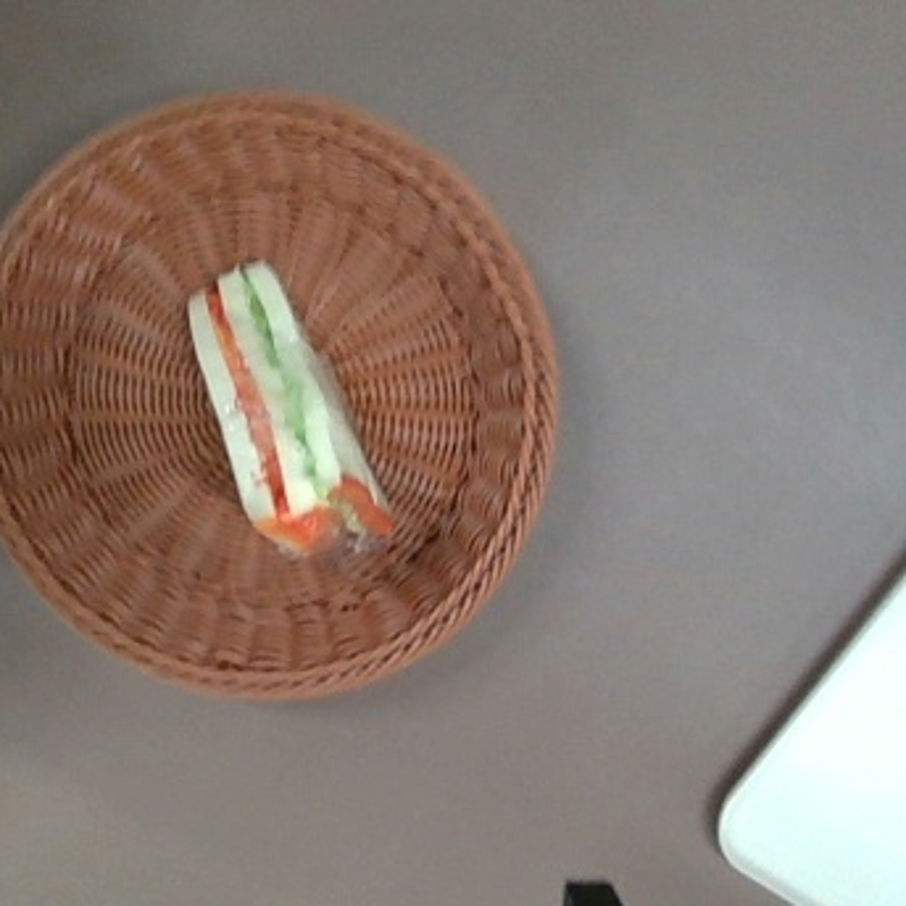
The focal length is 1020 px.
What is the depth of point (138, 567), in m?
0.558
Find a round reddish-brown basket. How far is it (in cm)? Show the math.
Pixel: (90, 427)
Edge pixels: (259, 96), (259, 696)
Apparent size = 696 - 96 = 600 px
Real size ≈ 29.3 cm
Distance = focal length * real size / apparent size = 1020 * 29.3 / 600 = 49.8 cm
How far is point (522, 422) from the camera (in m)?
0.500
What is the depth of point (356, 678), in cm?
52.7
